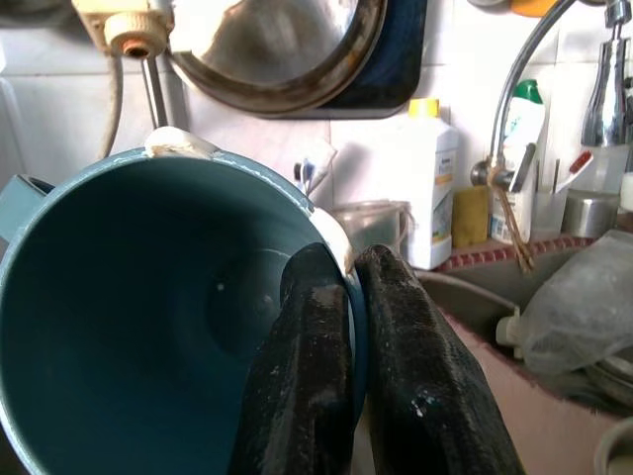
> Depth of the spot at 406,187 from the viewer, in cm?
52.9
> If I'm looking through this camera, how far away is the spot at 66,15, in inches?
16.2
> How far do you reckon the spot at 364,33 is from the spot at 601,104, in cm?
28.0
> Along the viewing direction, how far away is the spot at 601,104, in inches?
17.6
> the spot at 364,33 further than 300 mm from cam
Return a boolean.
true
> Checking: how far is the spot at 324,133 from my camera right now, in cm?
55.0
